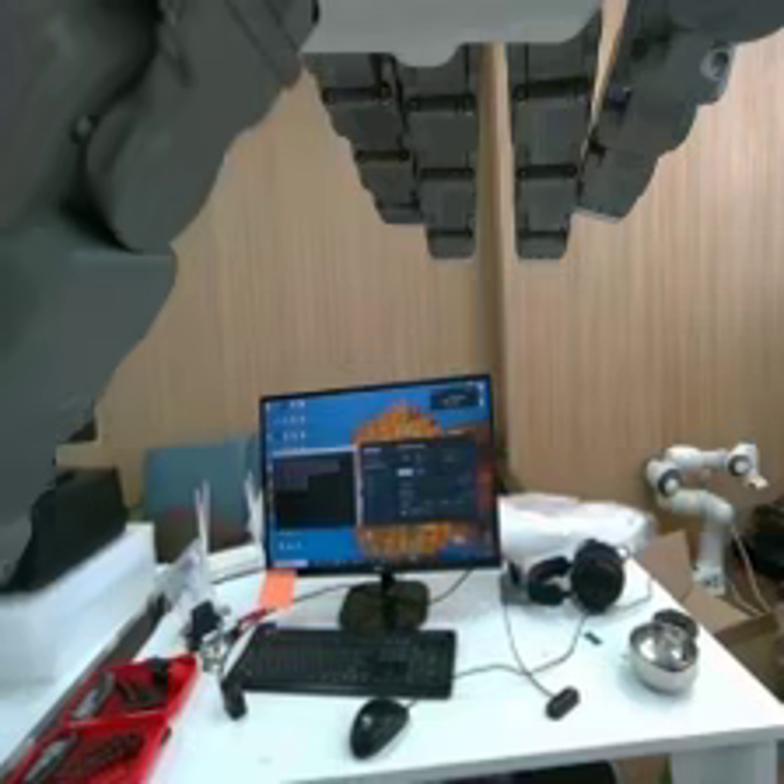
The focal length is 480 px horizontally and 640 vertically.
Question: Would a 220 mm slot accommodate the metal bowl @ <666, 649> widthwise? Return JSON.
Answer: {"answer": true}

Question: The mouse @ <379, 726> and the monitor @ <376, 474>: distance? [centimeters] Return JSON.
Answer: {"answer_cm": 42.4}

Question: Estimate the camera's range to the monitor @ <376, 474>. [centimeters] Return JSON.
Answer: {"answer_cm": 109.5}

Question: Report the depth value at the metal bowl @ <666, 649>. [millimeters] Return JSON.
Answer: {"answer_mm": 821}

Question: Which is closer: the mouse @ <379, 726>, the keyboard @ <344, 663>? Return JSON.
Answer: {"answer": "mouse"}

